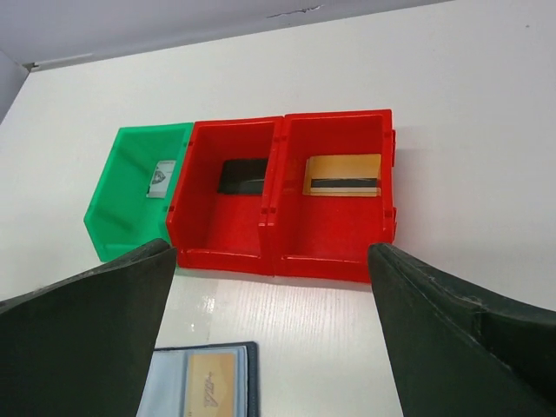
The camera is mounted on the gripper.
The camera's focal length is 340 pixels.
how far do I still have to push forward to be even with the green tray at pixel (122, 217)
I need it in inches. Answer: Around 7.9 inches
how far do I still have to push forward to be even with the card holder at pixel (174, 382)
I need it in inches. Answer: Around 0.4 inches
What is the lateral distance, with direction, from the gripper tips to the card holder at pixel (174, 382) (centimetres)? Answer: 10.6 centimetres left
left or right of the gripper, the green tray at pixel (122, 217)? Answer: Left
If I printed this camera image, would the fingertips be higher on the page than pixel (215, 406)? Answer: Yes
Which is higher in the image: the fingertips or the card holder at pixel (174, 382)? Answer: The fingertips
